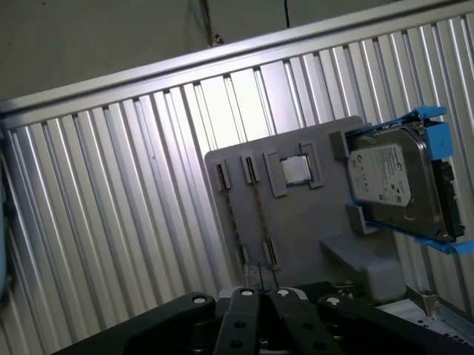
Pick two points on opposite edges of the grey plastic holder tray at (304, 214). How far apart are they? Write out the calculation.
Actual span ~ 16.6 cm
Edges: (226, 243), (358, 210)
Apparent span = sqrt((358 - 226)**2 + (243 - 210)**2) = 136 px
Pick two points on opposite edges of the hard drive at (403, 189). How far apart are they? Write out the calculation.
Actual span ~ 10.4 cm
Edges: (394, 121), (410, 233)
Apparent span = sqrt((410 - 394)**2 + (233 - 121)**2) = 113 px
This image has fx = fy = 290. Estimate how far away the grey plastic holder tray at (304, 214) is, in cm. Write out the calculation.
Depth = focal length * actual span / apparent span = 290 * 16.6 / 136 = 35.4 cm
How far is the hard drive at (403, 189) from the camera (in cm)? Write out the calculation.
Depth = focal length * actual span / apparent span = 290 * 10.4 / 113 = 26.7 cm
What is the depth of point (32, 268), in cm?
37.1
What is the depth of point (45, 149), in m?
0.37
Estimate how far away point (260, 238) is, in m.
0.37
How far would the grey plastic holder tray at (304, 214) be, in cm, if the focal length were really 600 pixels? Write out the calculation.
Depth = focal length * actual span / apparent span = 600 * 16.6 / 136 = 73.2 cm
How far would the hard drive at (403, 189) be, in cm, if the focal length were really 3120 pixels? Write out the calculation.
Depth = focal length * actual span / apparent span = 3120 * 10.4 / 113 = 287.2 cm
